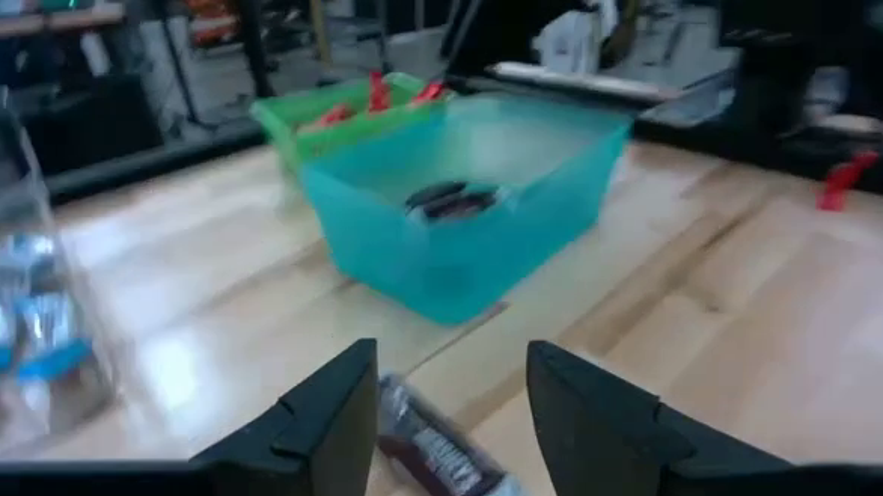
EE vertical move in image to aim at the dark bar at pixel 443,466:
Down.
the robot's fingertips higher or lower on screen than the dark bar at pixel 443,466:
Higher.
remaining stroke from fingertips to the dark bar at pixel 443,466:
4.9 centimeters.
